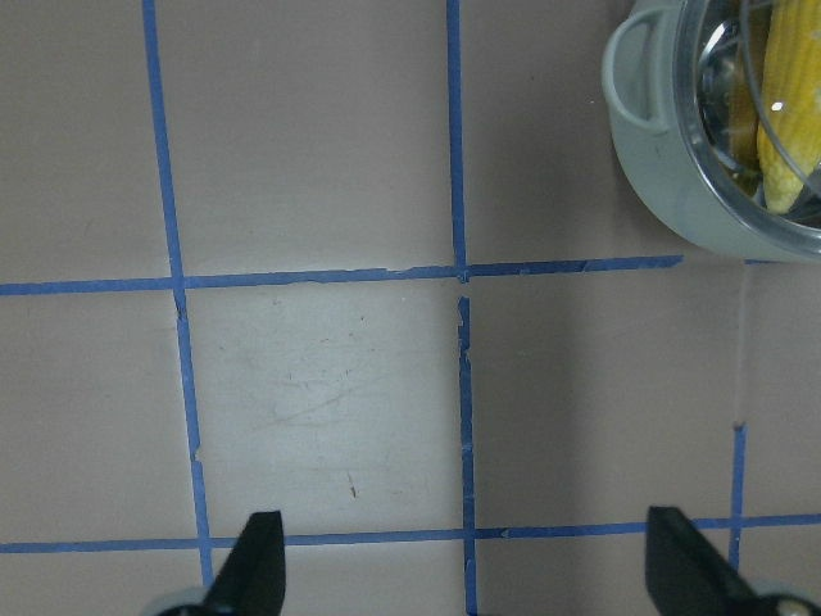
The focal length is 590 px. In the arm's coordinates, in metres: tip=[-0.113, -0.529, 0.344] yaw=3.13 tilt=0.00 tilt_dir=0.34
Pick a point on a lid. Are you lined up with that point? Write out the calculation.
Lid: at (760, 48)
Spot straight below the gripper: (432, 331)
Gap right in the picture ≈ 0.231 m
Gap up in the picture ≈ 0.206 m
Picture right, in the arm's axes = (cos(yaw), sin(yaw)) = (cos(3.13), sin(3.13)) = (-1.000, 0.012)
Picture up, in the arm's axes = (-sin(yaw), cos(yaw)) = (-0.012, -1.000)
Move = gap right * picture right + gap up * picture up = 0.231 * (-1.000, 0.012) + 0.206 * (-0.012, -1.000) = (-0.233, -0.203) m
New position = tip + move = (-0.113, -0.529) + (-0.233, -0.203) = (-0.346, -0.732) m
Distance to move = sqrt((-0.233)^2 + (-0.203)^2) = 0.309 m
Lined up (within 0.02 m)? 0.309 >= 0.02, so no
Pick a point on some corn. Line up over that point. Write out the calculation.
Corn: at (790, 86)
Spot straight below the gripper: (432, 331)
Gap right in the picture ≈ 0.237 m
Gap up in the picture ≈ 0.174 m
Picture right, in the arm's axes = (cos(yaw), sin(yaw)) = (cos(3.13), sin(3.13)) = (-1.000, 0.012)
Picture up, in the arm's axes = (-sin(yaw), cos(yaw)) = (-0.012, -1.000)
Move = gap right * picture right + gap up * picture up = 0.237 * (-1.000, 0.012) + 0.174 * (-0.012, -1.000) = (-0.239, -0.171) m
New position = tip + move = (-0.113, -0.529) + (-0.239, -0.171) = (-0.352, -0.700) m
Distance to move = sqrt((-0.239)^2 + (-0.171)^2) = 0.294 m
Lined up to begin with (within 0.02 m)? 0.294 >= 0.02, so no
